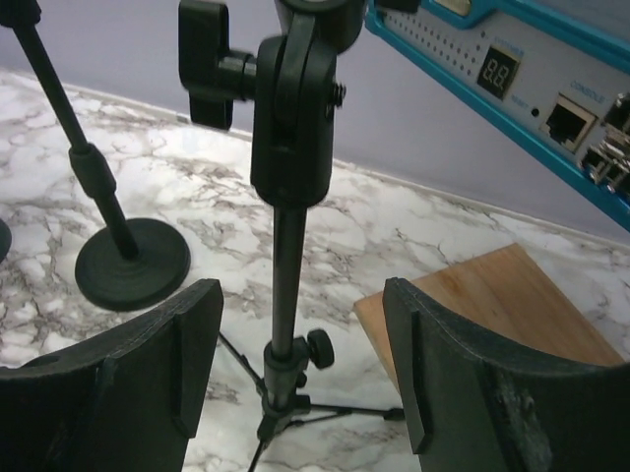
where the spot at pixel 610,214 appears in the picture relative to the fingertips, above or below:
above
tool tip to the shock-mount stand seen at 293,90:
8 centimetres
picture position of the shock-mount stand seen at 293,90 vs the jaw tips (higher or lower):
higher
